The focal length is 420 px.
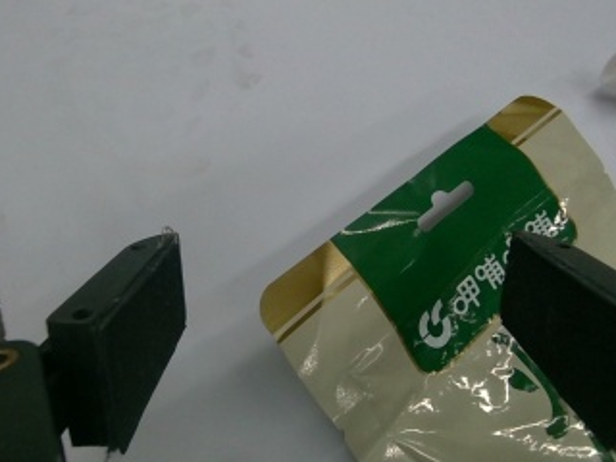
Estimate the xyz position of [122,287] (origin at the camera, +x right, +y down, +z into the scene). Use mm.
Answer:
(-32, 10, 72)

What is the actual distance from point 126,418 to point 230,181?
0.108 metres

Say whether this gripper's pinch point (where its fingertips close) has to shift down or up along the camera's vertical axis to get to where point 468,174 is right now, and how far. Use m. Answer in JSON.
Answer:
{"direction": "up", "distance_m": 0.026}

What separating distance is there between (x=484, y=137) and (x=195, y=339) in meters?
0.116

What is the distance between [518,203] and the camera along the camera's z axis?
0.135 meters

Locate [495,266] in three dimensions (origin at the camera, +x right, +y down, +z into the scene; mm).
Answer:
(58, 11, 130)

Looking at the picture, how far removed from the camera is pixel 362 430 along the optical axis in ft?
0.362

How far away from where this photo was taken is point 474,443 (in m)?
0.114

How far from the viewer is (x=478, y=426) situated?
11.6 centimetres

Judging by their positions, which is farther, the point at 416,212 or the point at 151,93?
the point at 151,93

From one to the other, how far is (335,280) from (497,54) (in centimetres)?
15.9

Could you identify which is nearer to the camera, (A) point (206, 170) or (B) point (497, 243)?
(B) point (497, 243)

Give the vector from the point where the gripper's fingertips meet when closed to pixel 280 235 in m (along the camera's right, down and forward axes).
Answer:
(-0.017, -0.006, 0.037)

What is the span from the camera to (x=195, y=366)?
0.414 feet

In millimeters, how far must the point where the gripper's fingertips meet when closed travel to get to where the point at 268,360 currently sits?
40

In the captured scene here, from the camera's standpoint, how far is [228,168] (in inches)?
6.59

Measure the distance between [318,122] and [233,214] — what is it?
0.190 feet

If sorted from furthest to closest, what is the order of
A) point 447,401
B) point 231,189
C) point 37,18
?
point 37,18, point 231,189, point 447,401

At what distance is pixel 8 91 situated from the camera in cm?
19.4

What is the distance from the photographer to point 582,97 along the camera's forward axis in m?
0.188

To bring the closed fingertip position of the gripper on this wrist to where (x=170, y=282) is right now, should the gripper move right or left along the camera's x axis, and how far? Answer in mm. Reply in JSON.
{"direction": "left", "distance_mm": 36}

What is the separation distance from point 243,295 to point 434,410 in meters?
0.067

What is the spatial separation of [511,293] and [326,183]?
0.280 ft

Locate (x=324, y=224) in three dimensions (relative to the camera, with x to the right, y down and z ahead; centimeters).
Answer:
(0.6, -0.2, 15.3)

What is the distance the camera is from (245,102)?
18.8 centimetres

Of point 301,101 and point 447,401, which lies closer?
point 447,401

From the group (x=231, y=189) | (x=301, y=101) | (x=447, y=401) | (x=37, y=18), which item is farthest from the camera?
(x=37, y=18)
